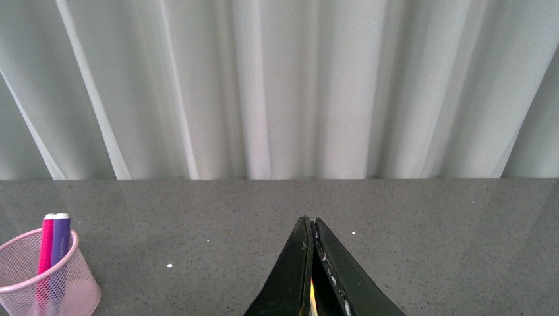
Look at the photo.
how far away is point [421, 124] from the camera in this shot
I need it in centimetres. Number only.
46.6
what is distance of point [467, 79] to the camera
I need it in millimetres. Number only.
431
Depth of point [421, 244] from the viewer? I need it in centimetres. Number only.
34.4
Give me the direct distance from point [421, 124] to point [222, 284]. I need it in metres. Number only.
0.551
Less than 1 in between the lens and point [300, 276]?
No.
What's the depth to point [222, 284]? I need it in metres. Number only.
0.297
